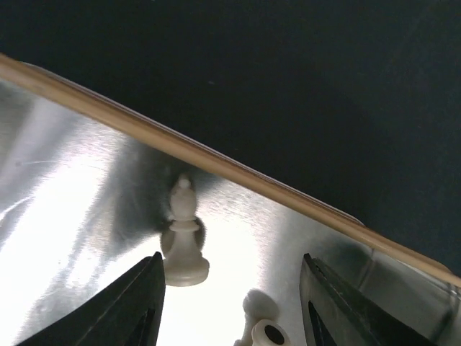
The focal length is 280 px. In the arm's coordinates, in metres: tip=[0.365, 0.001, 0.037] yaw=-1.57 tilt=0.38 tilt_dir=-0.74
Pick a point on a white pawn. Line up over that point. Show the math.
White pawn: at (186, 267)
Where the gripper would land: (217, 240)
Gap right in the image ≈ -0.014 m
Gap up in the image ≈ -0.004 m
Image right, in the arm's axes = (cos(yaw), sin(yaw)) = (cos(-1.57), sin(-1.57)) = (0.001, -1.000)
Image up, in the arm's axes = (-sin(yaw), cos(yaw)) = (1.000, 0.001)
Move = gap right × image right + gap up × image up = -0.014 × (0.001, -1.000) + (-0.004) × (1.000, 0.001) = (-0.004, 0.014) m
Goal = tip + move = (0.365, 0.001) + (-0.004, 0.014) = (0.361, 0.015) m
Distance to move = √((-0.004)² + 0.014²) = 0.015 m
Lined up before the move (within 0.02 m)? 0.015 < 0.02, so yes
